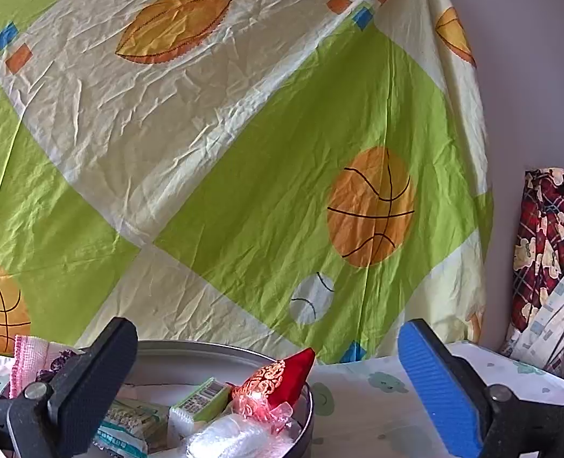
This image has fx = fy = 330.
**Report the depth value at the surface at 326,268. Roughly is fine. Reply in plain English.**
Roughly 44 cm from the viewpoint.

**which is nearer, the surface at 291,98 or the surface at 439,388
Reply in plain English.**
The surface at 439,388 sits closer.

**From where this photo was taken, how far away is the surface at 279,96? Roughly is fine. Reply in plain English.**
It's roughly 39 cm from the lens.

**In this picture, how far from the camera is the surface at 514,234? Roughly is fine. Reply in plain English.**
It's 53 cm away.

